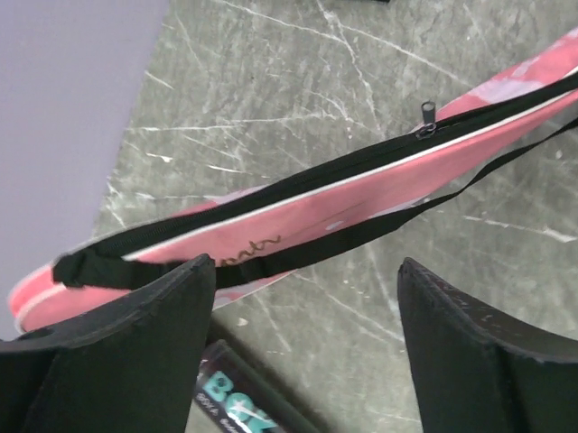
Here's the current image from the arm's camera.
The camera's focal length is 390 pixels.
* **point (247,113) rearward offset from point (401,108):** 3.0 inches
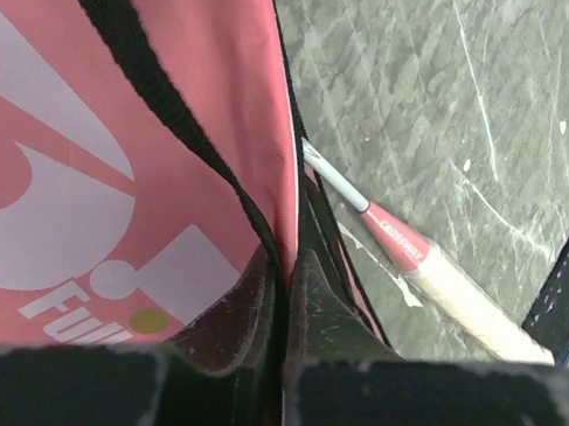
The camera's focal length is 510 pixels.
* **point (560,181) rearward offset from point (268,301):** 10.1 inches
